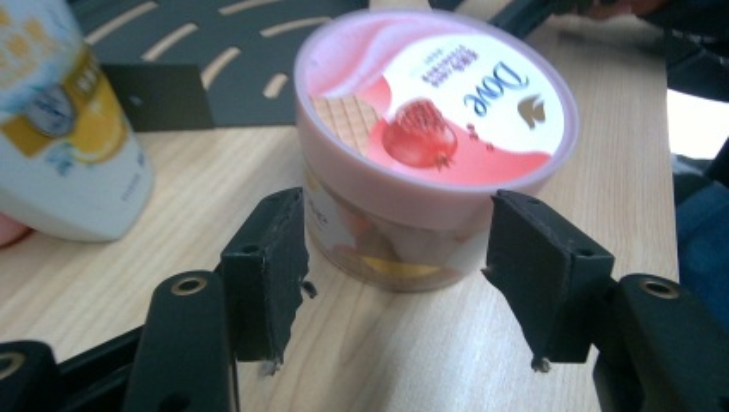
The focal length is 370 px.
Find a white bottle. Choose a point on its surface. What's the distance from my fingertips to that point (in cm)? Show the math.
Where the fingertips would meet: pixel (396, 231), depth ≈ 11.4 cm
White bottle: pixel (76, 177), depth ≈ 12.5 cm
Ahead = object depth − fingertip depth = 12.5 − 11.4 = 1.1 cm
Right of the fingertips ≈ -10.7 cm
Down from the fingertips ≈ -1.7 cm
Distance = √(ahead² + right² + down²) = √(1.1² + (-10.7)² + (-1.7)²) = 10.9 cm
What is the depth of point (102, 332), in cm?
13.4
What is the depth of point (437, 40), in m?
0.141
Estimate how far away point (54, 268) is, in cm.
14.5
